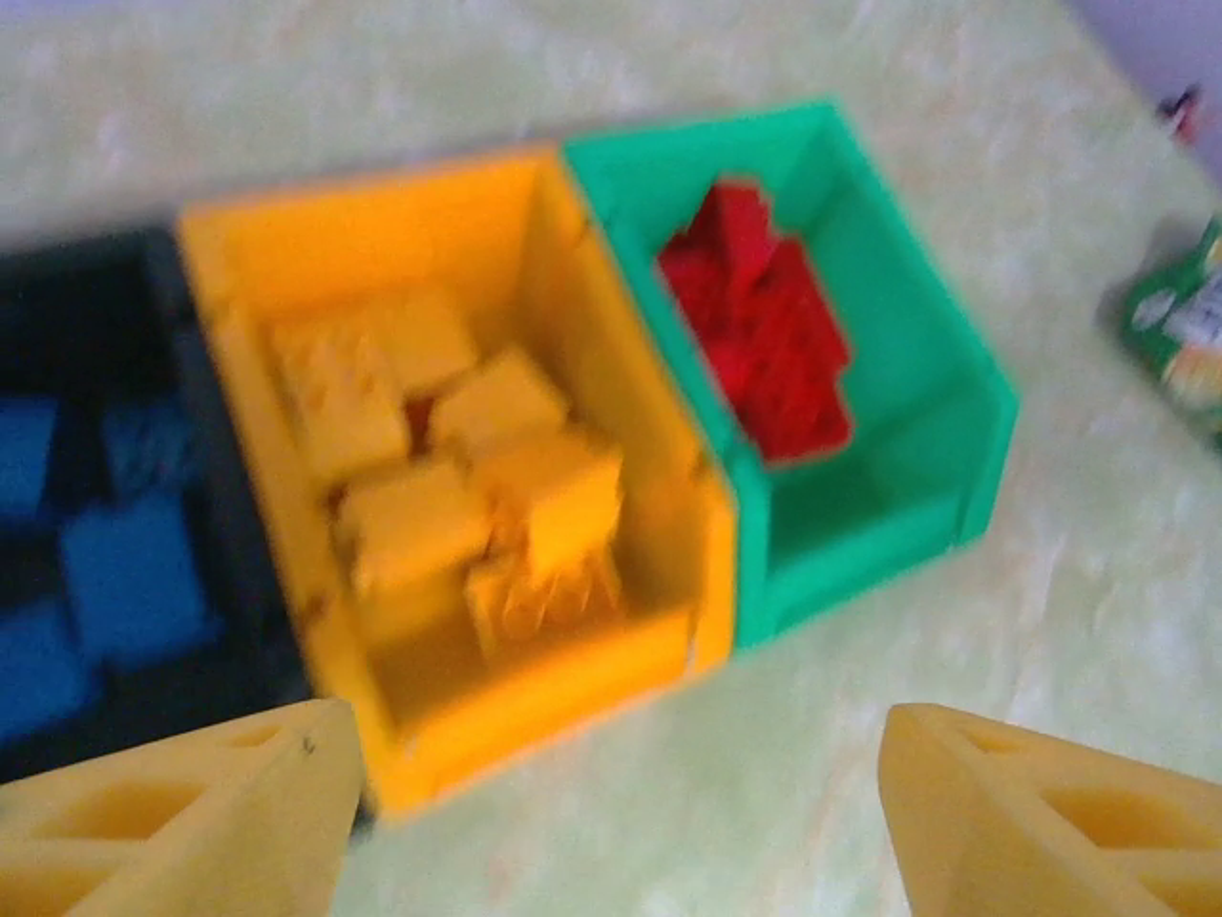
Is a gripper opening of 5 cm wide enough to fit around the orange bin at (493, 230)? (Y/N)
N
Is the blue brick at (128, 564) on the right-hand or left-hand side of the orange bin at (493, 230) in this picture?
left
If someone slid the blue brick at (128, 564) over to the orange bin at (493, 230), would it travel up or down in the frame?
up
